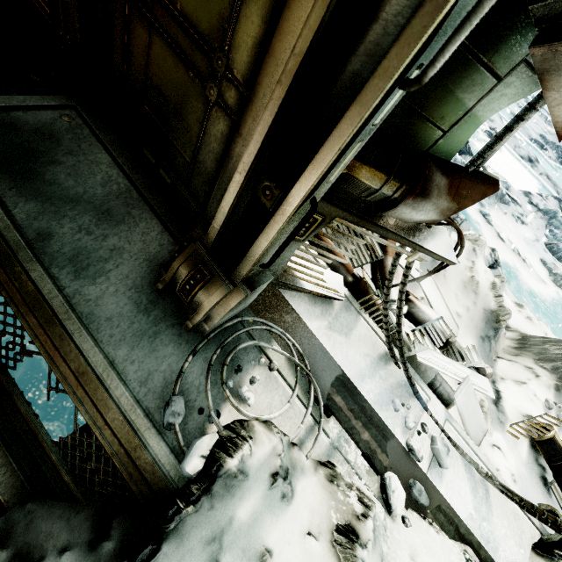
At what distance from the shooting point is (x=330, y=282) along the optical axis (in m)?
2.28

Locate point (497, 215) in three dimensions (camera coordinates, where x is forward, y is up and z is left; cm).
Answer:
(916, 213, -706)

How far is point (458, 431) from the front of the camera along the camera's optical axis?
7.45 feet

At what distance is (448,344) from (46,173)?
11.7 feet

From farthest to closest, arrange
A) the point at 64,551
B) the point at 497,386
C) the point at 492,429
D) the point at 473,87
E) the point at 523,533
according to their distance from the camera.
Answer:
the point at 497,386
the point at 492,429
the point at 523,533
the point at 64,551
the point at 473,87

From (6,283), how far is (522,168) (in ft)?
71.5

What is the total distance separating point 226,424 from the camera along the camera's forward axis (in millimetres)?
1509

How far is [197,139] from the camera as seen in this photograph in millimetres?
1564

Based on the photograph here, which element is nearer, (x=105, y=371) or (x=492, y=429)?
(x=105, y=371)

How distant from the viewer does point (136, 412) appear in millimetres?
1355

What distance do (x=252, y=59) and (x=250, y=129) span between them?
252mm

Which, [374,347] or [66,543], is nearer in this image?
[66,543]

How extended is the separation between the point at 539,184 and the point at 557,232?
755 cm

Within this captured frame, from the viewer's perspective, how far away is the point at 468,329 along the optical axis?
381cm

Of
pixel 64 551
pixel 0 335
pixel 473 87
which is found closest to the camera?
pixel 473 87

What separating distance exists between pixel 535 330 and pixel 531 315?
1.56 ft

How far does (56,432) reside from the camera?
3076 millimetres

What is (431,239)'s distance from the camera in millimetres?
1680

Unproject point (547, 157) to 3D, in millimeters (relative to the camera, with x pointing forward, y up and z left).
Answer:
(21594, 9481, -20480)

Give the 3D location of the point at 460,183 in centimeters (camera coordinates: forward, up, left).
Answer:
(137, 47, -87)

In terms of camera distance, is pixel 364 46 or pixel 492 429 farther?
pixel 492 429

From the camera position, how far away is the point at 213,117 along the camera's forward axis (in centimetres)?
141

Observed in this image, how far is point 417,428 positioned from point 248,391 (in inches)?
54.2
